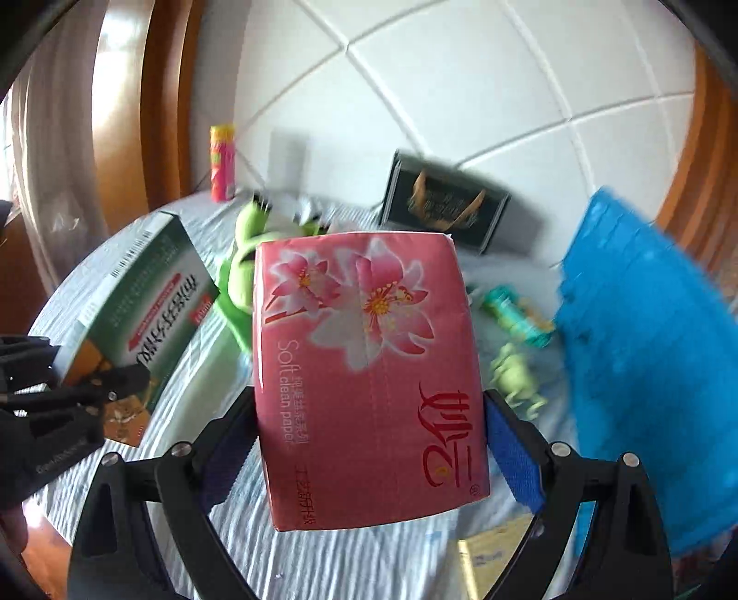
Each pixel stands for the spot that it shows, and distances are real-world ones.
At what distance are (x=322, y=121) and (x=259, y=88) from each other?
211mm

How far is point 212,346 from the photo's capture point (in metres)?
0.324

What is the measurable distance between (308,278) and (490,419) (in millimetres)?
85

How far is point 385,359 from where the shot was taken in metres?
0.095

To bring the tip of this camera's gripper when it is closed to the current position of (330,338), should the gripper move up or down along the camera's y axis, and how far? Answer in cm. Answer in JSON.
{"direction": "up", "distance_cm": 2.8}

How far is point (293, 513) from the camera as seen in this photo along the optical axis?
0.076 m

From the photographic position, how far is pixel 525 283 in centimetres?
61.0

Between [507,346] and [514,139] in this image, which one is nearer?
[507,346]

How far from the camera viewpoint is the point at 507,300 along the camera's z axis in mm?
480

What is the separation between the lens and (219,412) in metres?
0.267

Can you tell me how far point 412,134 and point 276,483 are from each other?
0.726 metres

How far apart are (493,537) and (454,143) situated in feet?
2.490

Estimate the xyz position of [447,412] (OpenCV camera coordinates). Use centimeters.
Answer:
(2.7, 3.4, 9.1)

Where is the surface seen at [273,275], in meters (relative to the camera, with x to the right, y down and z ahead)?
(-0.035, -0.014, 0.101)

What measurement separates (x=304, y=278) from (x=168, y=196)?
2.881ft

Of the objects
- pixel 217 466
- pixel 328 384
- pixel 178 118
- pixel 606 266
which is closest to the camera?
pixel 217 466

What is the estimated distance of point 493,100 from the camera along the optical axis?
494 mm

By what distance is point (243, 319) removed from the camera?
12.69 inches

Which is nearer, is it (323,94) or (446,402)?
(446,402)

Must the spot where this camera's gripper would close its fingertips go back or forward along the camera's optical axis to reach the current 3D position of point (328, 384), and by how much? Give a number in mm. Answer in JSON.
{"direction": "back", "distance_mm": 38}

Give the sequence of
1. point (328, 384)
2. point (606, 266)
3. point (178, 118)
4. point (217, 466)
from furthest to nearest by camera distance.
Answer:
1. point (178, 118)
2. point (606, 266)
3. point (328, 384)
4. point (217, 466)

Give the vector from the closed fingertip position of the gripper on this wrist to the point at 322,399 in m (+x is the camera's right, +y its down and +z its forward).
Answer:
(-0.016, -0.008, -0.040)

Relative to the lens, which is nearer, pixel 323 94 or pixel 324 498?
pixel 324 498

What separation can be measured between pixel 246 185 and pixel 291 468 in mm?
846

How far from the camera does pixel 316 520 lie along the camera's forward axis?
0.248 ft

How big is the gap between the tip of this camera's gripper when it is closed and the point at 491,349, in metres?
0.352

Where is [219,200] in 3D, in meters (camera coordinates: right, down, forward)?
(-0.389, -0.293, 0.624)
